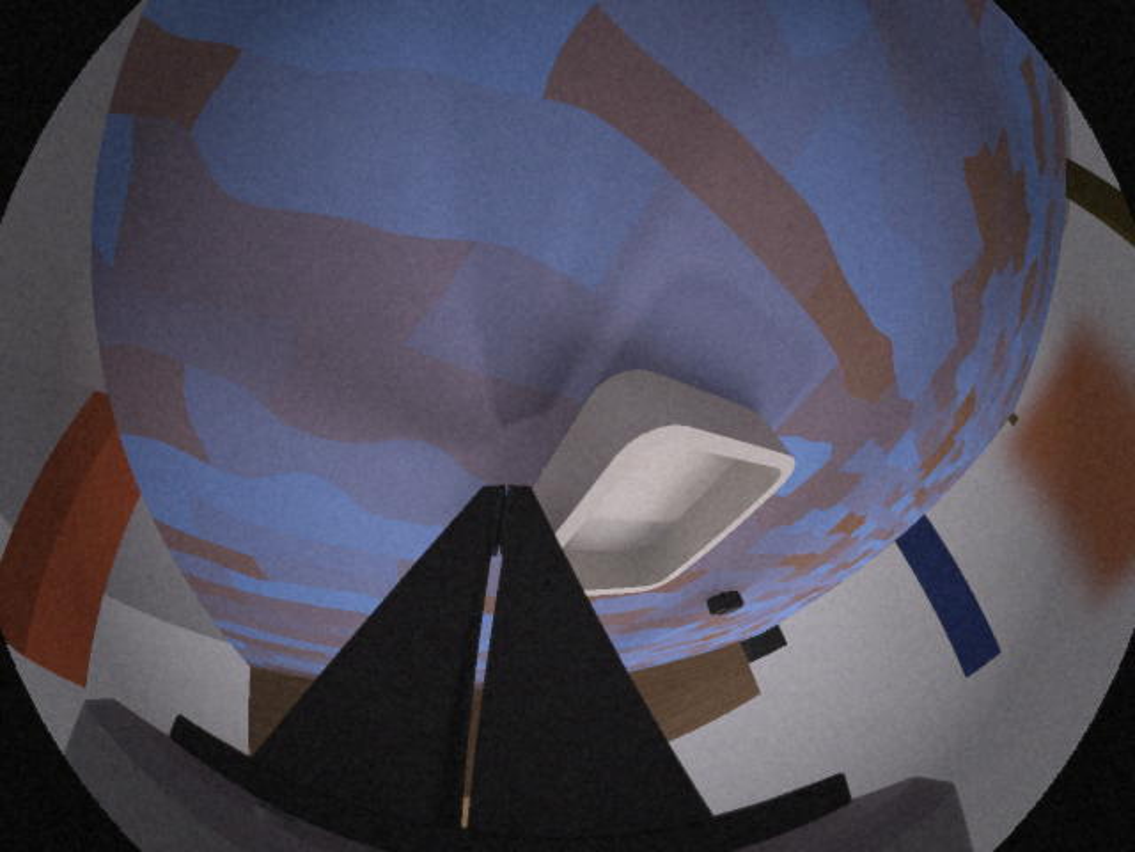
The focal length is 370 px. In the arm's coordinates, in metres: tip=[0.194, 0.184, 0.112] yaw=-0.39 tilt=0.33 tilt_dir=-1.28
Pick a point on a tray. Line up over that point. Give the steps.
Tray: at (660, 485)
Where the gripper would land: (502, 457)
Error right in the picture: about 0.054 m
Error up in the picture: about -0.025 m
Picture right, in the arm's axes = (cos(yaw), sin(yaw)) = (cos(-0.39), sin(-0.39)) = (0.925, -0.380)
Picture up, in the arm's axes = (-sin(yaw), cos(yaw)) = (0.380, 0.925)
Move = error right * picture right + error up * picture up = 0.054 * (0.925, -0.380) + (-0.025) * (0.380, 0.925) = (0.040, -0.044) m
Goal = tip + move = (0.194, 0.184) + (0.040, -0.044) = (0.234, 0.140) m
Distance to move = sqrt(0.040^2 + (-0.044)^2) = 0.059 m
Lined up to begin with (within 0.02 m)? 0.059 >= 0.02, so no
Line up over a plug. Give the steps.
Plug: at (724, 602)
Where the gripper would land: (502, 457)
Error right in the picture: about 0.157 m
Error up in the picture: about -0.222 m
Picture right, in the arm's axes = (cos(yaw), sin(yaw)) = (cos(-0.39), sin(-0.39)) = (0.925, -0.380)
Picture up, in the arm's axes = (-sin(yaw), cos(yaw)) = (0.380, 0.925)
Move = error right * picture right + error up * picture up = 0.157 * (0.925, -0.380) + (-0.222) * (0.380, 0.925) = (0.061, -0.265) m
Goal = tip + move = (0.194, 0.184) + (0.061, -0.265) = (0.255, -0.081) m
Distance to move = sqrt(0.061^2 + (-0.265)^2) = 0.272 m
Lined up to begin with (within 0.02 m)? 0.272 >= 0.02, so no
